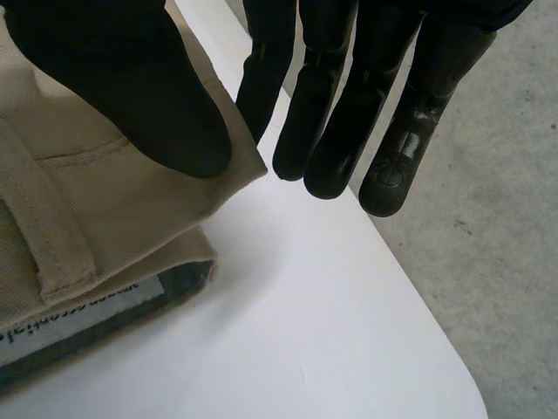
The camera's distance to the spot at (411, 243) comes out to 52.7cm.
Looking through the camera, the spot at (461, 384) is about 49.6cm away.
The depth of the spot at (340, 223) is 45.1cm.
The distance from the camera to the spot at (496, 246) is 48.0cm.
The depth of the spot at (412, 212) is 51.9cm.
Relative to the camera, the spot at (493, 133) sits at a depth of 45.8cm.
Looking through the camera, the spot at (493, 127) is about 45.7cm away.
